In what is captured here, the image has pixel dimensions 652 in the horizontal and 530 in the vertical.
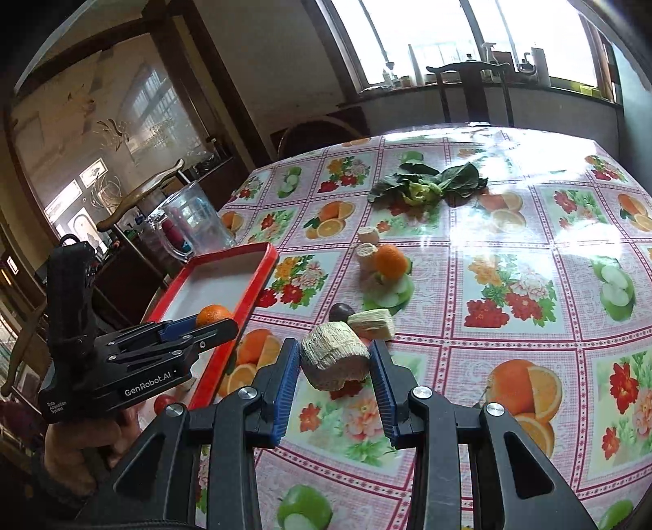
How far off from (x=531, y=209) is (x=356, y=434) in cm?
31.7

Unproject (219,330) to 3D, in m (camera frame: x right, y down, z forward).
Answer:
(-0.089, 0.039, 0.180)

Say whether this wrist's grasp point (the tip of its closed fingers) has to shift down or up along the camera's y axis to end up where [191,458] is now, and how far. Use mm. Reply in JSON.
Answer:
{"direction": "down", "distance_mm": 19}

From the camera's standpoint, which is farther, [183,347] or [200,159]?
[200,159]

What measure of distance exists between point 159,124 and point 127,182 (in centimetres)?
47.9

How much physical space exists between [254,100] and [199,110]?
425 millimetres

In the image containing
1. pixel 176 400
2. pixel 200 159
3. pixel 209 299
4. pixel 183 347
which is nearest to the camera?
pixel 183 347

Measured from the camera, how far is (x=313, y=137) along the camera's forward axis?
1.597 metres

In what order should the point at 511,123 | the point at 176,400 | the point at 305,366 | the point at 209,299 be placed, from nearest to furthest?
the point at 305,366, the point at 176,400, the point at 209,299, the point at 511,123

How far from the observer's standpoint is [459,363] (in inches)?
6.61

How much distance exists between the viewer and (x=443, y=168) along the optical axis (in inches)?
13.57

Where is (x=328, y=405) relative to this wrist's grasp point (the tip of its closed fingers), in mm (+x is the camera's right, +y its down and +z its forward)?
(-4, 63, 53)

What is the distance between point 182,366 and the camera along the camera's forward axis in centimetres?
12.5

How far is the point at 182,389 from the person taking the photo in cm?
23.6

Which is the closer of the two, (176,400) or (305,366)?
(305,366)

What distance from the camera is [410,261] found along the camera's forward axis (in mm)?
262

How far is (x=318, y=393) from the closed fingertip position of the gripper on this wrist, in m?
0.087

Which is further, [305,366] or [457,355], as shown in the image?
[457,355]

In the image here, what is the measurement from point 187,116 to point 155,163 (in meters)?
0.407

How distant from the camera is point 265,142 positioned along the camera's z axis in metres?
1.677

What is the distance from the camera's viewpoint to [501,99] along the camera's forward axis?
82.3 centimetres

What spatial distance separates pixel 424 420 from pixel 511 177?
0.367m

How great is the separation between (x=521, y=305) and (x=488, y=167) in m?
0.248

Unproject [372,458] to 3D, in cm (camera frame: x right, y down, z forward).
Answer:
(2.8, 12.3, 14.0)

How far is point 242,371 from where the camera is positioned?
0.235 metres

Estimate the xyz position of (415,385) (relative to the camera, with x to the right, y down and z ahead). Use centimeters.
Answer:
(3.1, 3.9, 8.4)

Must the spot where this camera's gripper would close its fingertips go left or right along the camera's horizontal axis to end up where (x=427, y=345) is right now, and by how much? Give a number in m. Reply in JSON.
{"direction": "right", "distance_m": 0.076}
